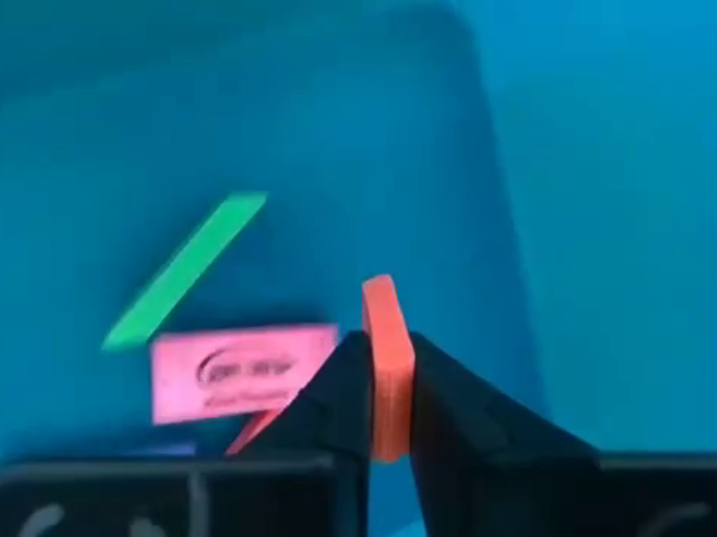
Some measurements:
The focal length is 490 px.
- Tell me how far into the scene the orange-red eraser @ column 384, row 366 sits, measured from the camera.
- 3.5 inches
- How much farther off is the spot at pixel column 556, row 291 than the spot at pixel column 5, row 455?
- 1.9 inches
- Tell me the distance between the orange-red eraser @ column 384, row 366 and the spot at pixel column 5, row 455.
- 4.3 inches
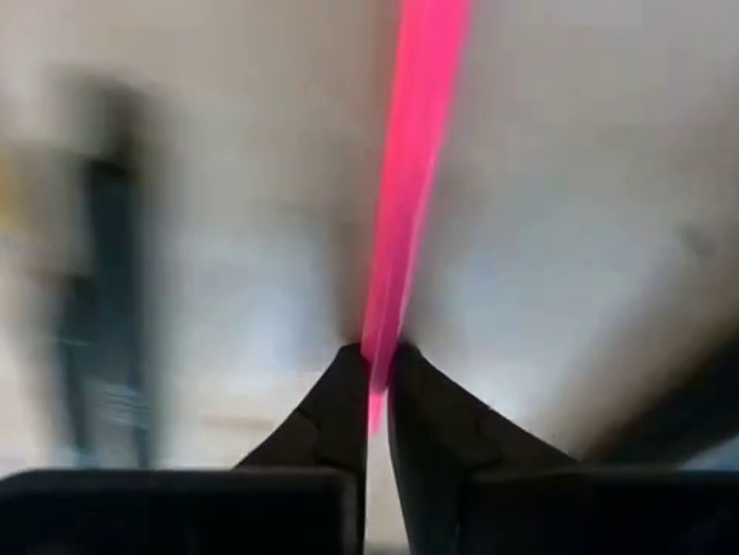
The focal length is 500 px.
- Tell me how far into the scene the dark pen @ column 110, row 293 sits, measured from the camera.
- 3.5 inches
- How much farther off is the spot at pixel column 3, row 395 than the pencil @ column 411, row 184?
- 1.6 inches
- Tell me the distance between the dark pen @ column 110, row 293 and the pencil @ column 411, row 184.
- 2.3 inches
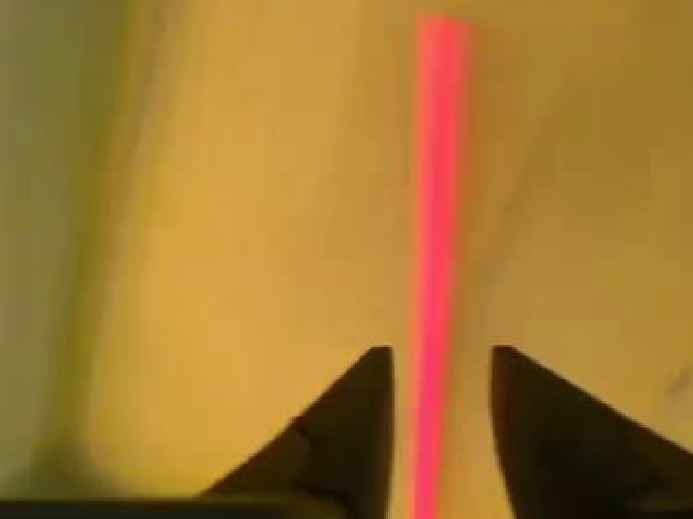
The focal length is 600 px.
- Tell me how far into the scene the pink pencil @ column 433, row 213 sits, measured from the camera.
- 6.2 inches
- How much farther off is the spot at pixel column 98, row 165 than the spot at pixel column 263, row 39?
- 1.0 inches
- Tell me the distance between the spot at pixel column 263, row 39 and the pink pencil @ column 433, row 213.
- 2.4 inches
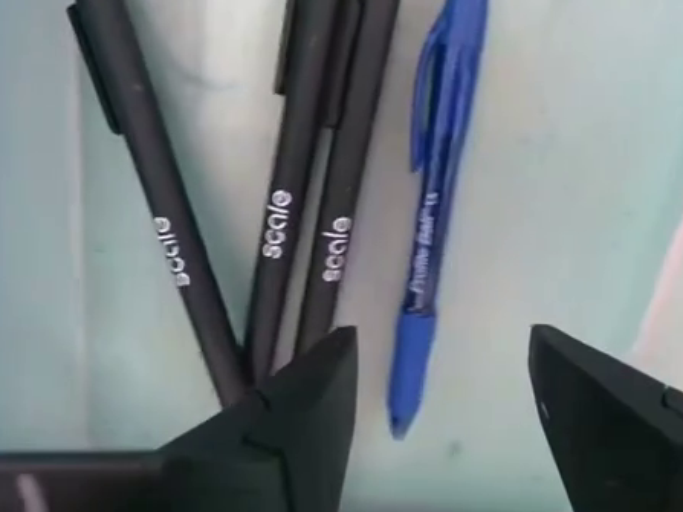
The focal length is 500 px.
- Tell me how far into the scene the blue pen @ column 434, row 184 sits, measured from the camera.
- 5.1 inches
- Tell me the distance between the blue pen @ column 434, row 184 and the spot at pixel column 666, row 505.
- 3.6 inches
